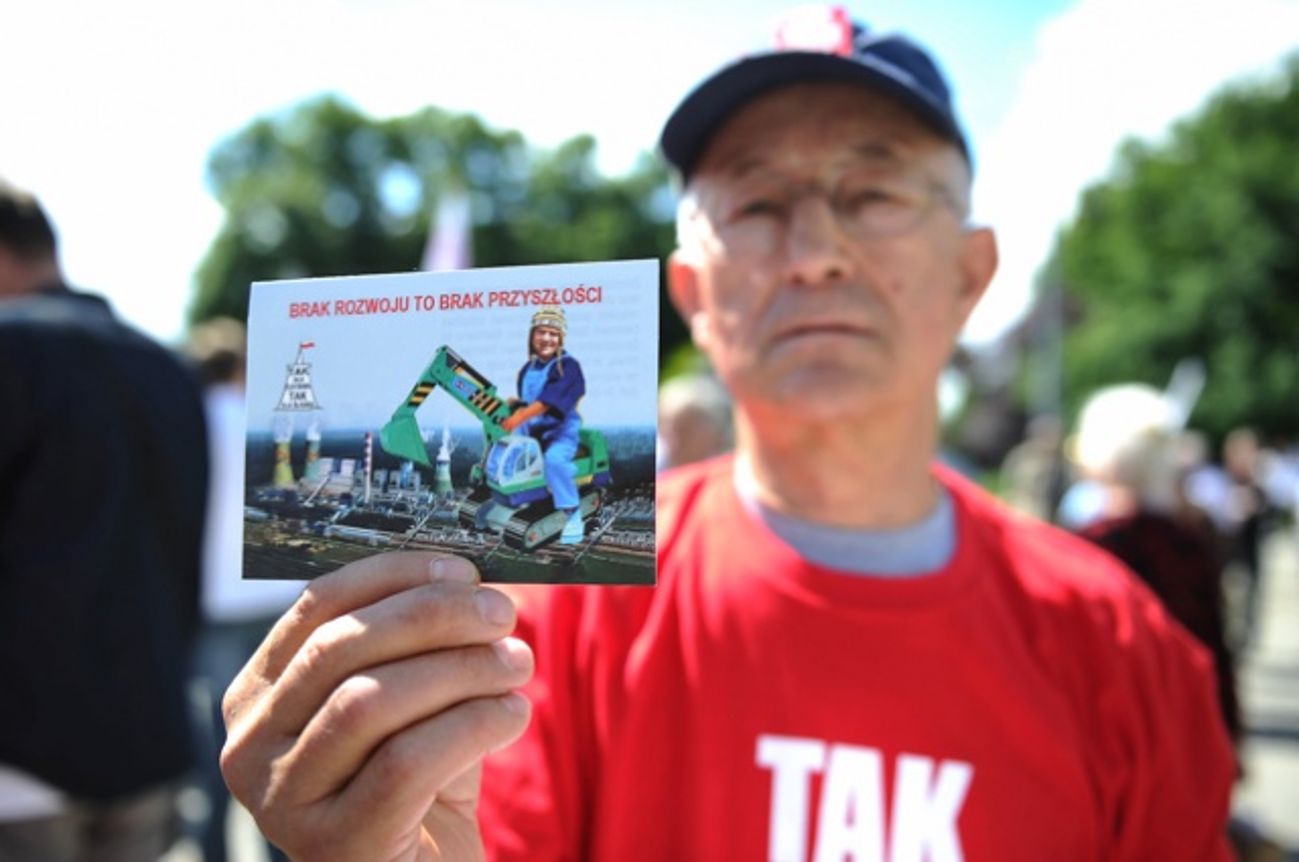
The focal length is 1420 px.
- How far is it from the cap brim at (774, 76) over to the eyeglasses at (845, 199)?
- Approx. 82 millimetres
- Which is farther from the spot the photo was taken from, the eyeglasses or the postcard?
- The eyeglasses
- From the postcard at (455, 422), how far is pixel (84, 485)?
- Approx. 562 millimetres
- From this vantage point, how far off is the cap brim?
- Approx. 767 millimetres
- Estimate the true distance between pixel (31, 234) and pixel (41, 497).
- Approx. 246 millimetres
